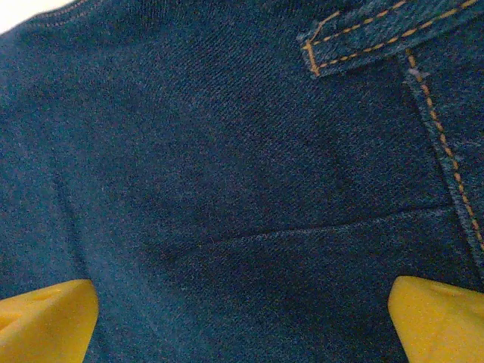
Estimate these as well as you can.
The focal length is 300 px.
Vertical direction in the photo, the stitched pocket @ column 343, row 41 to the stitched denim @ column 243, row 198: down.
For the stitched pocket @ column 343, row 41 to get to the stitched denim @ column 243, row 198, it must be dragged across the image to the left.
